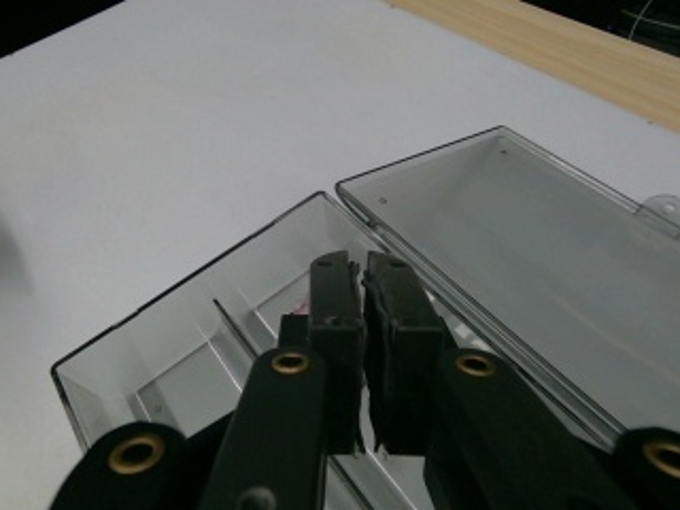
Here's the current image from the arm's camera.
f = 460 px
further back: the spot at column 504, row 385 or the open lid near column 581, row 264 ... The open lid near column 581, row 264.
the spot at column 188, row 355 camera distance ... 203 mm.
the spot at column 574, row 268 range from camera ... 215 mm.
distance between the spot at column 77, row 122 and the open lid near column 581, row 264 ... 329 mm.
